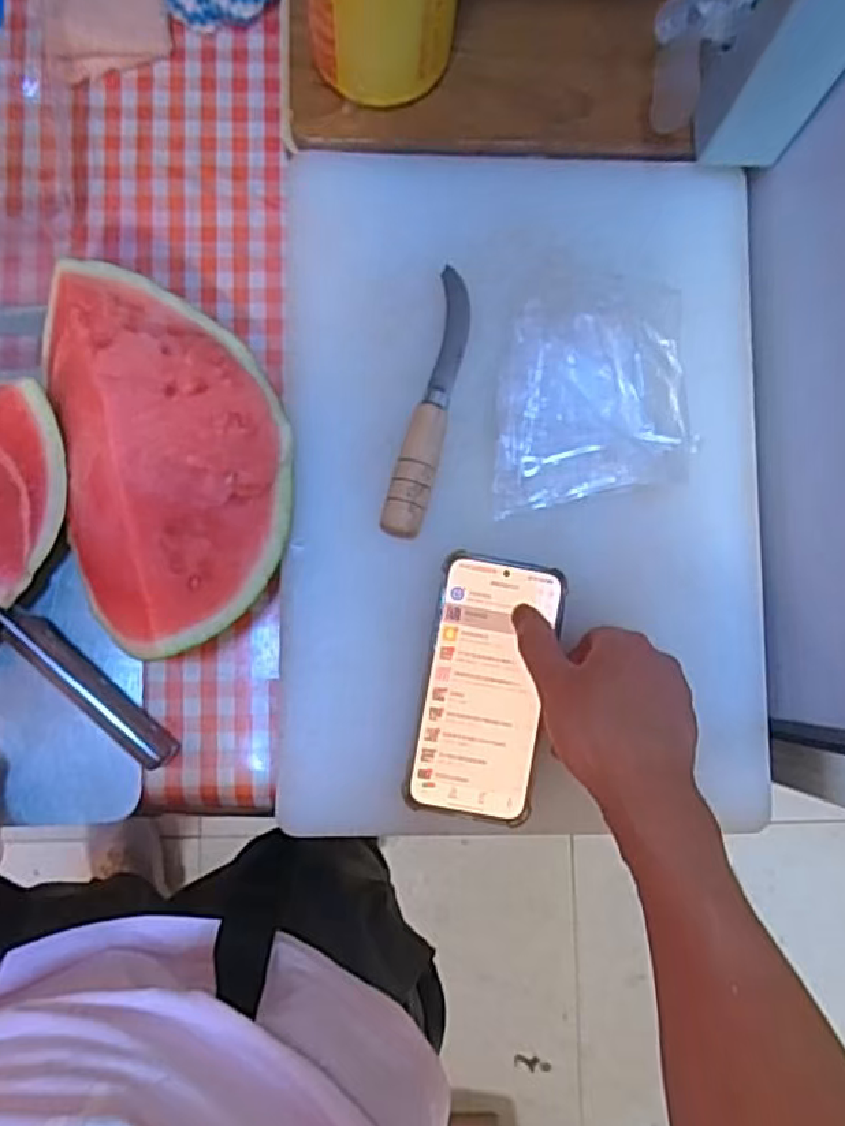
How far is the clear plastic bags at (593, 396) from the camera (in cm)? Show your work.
Opposite edges: (584, 274), (584, 500)
Real size: about 14.3 cm
Size in the image = 500 - 274 = 226 px
Focal length: about 820 px
Depth = focal length * real size / size in the image = 820 * 14.3 / 226 = 51.9 cm
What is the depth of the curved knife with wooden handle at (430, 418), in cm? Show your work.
Opposite edges: (463, 279), (397, 537)
Real size: about 16.7 cm
Size in the image = sqrt((463 - 397)^2 + (537 - 279)^2) = 266 px
Depth = focal length * real size / size in the image = 820 * 16.7 / 266 = 51.5 cm
